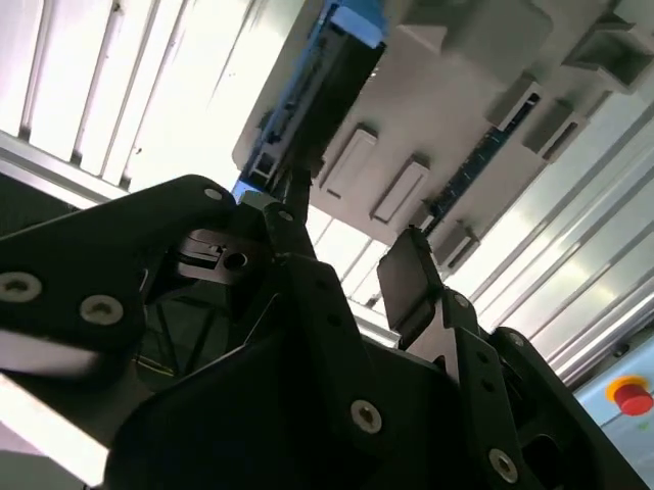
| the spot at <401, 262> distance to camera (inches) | 6 |
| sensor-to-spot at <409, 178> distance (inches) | 12 |
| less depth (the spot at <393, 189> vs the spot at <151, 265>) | spot at <151, 265> |
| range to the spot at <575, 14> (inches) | 10 |
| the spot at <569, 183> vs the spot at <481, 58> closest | spot at <481, 58> |
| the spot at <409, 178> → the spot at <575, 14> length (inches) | 6 |
